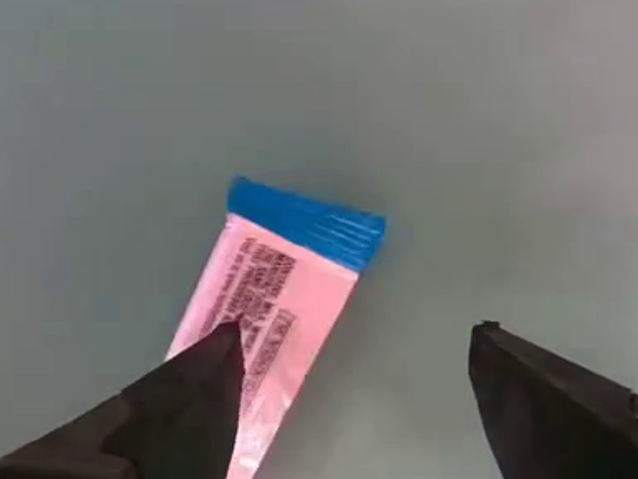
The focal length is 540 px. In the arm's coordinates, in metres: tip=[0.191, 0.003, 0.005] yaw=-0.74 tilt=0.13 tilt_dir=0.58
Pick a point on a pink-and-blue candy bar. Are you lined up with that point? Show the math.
Pink-and-blue candy bar: pixel (272, 340)
Going straight down, the gripper lands at: (351, 322)
Error right in the picture ≈ -0.018 m
Error up in the picture ≈ 0.003 m
Picture right, in the arm's axes = (cos(yaw), sin(yaw)) = (cos(-0.74), sin(-0.74)) = (0.738, -0.674)
Picture up, in the arm's axes = (-sin(yaw), cos(yaw)) = (0.674, 0.738)
Move = error right * picture right + error up * picture up = -0.018 * (0.738, -0.674) + 0.003 * (0.674, 0.738) = (-0.011, 0.014) m
Target = tip + move = (0.191, 0.003) + (-0.011, 0.014) = (0.180, 0.017) m
Length of the move = sqrt((-0.011)^2 + 0.014^2) = 0.018 m
Lined up (within 0.02 m)? 0.018 < 0.02, so yes
